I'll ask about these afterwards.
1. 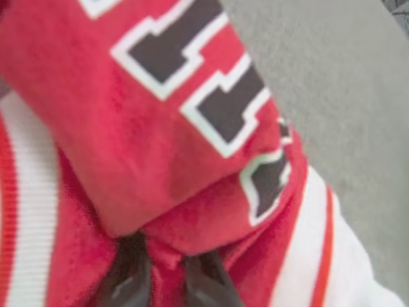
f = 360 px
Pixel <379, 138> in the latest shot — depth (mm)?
255
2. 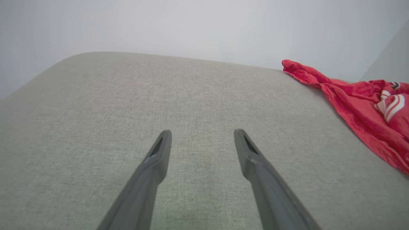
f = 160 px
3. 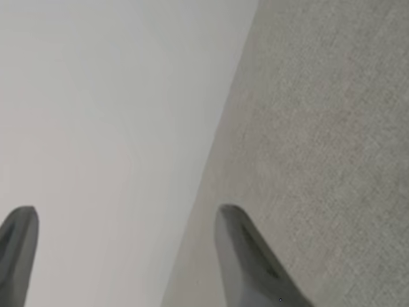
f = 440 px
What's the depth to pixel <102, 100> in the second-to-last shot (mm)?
237
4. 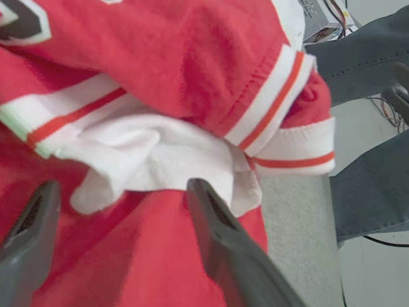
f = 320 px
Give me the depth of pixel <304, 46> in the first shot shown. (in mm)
230
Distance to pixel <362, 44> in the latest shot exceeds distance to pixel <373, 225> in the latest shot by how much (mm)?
131
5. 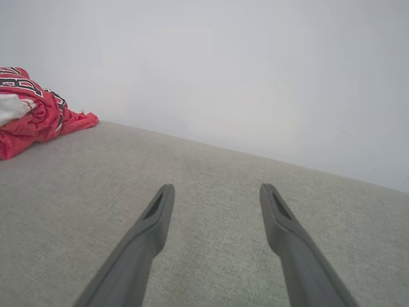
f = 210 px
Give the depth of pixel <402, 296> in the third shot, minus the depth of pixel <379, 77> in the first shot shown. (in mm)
-97
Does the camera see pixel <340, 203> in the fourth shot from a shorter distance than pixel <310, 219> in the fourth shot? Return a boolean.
false
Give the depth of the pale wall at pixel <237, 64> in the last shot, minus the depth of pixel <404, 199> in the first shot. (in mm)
182
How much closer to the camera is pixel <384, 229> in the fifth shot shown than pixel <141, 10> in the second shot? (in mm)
274
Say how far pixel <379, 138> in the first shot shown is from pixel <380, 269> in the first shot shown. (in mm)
88
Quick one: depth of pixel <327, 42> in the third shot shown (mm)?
261
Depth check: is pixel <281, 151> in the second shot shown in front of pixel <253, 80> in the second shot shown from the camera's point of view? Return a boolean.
true
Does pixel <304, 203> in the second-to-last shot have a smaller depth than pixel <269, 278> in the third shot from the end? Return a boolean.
false
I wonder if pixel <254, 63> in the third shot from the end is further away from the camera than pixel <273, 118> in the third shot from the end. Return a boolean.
true
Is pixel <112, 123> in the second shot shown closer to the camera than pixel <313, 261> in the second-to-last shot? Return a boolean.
true
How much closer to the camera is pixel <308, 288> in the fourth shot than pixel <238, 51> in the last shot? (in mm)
181
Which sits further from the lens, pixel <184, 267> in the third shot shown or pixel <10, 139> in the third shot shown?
pixel <10, 139> in the third shot shown
